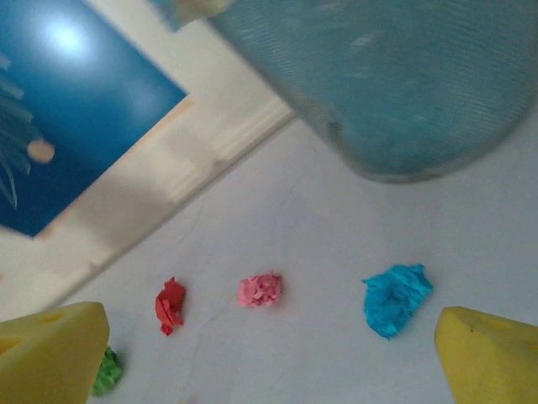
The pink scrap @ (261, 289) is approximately 32mm in width.
